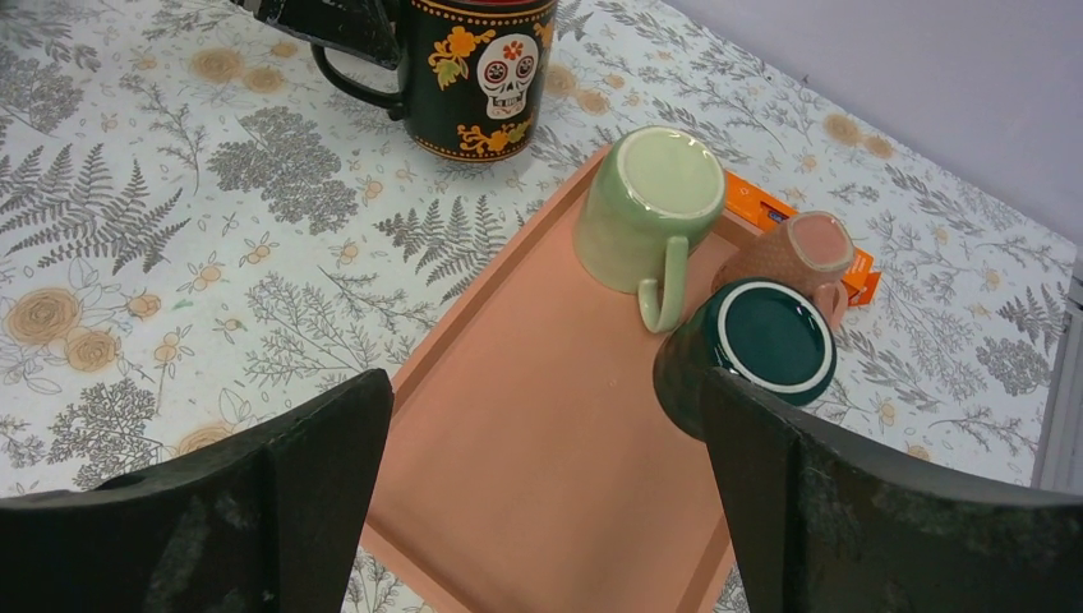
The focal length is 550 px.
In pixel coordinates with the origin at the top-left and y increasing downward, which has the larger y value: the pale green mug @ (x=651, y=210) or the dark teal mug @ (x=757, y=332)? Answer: the dark teal mug
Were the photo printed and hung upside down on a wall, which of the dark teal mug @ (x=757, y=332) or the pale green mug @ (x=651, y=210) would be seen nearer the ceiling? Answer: the dark teal mug
